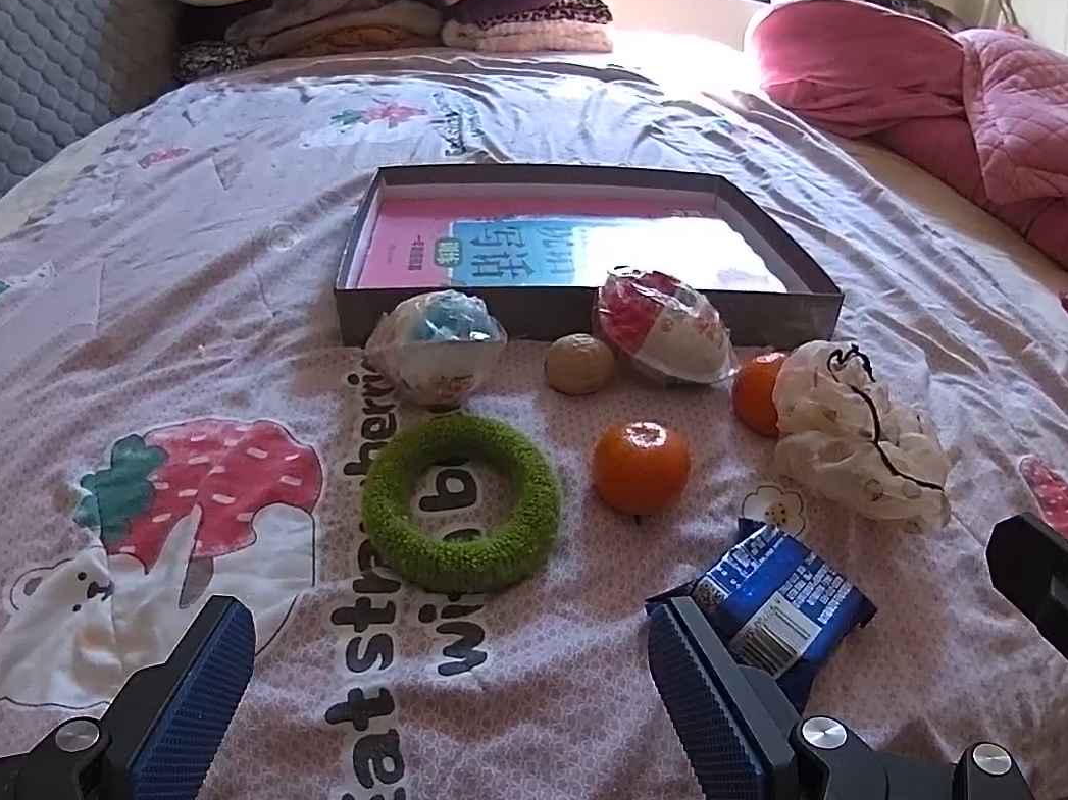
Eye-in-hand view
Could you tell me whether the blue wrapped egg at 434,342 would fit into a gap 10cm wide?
Yes.
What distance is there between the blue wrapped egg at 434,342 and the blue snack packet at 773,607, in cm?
Approximately 16.4cm.
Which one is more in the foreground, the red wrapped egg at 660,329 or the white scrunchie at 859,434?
The white scrunchie.
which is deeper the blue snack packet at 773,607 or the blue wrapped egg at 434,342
The blue wrapped egg.
